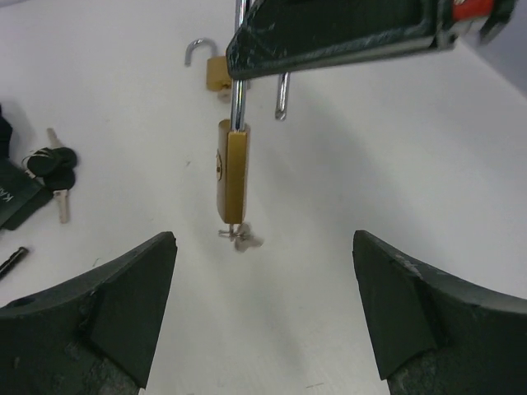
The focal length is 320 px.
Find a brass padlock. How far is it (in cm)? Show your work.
Position in the image: (233, 147)
Endpoints: (228, 223), (234, 131)
Apparent size = sqrt((234 - 228)^2 + (223 - 131)^2) = 92 px
True size ≈ 4.5 cm
Depth = focal length * true size / apparent size = 320 * 4.5 / 92 = 15.7 cm
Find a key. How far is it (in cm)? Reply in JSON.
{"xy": [61, 181], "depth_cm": 30.5}
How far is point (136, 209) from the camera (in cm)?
30.3
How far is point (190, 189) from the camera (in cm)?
31.3
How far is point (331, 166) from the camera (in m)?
0.33
